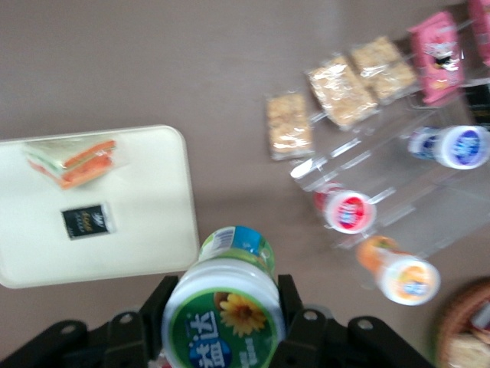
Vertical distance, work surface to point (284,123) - 4.4 cm
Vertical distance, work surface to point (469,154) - 17.1 cm
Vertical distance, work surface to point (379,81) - 4.7 cm
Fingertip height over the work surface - 38.4 cm
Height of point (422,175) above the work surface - 0.0 cm
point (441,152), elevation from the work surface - 16.2 cm
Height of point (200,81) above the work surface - 0.0 cm
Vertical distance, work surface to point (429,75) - 6.3 cm
